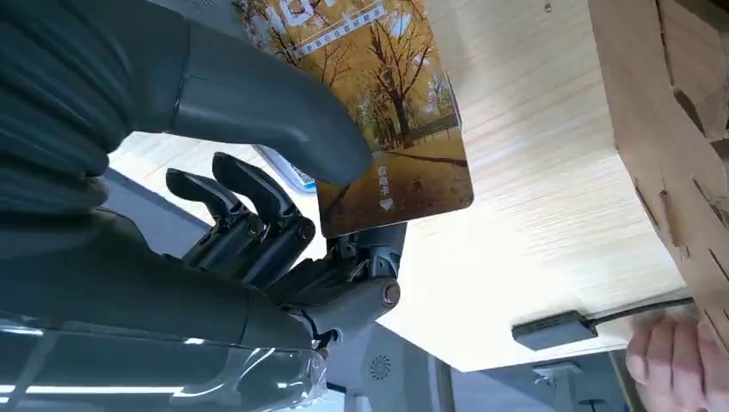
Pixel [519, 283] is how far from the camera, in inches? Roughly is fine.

about 13 inches

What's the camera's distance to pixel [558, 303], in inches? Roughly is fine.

about 14 inches

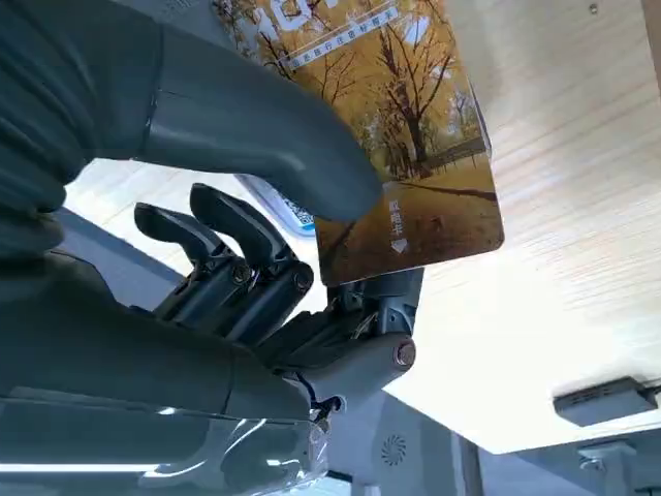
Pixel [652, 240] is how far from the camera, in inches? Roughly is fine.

about 9 inches

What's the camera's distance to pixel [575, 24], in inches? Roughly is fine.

about 6 inches

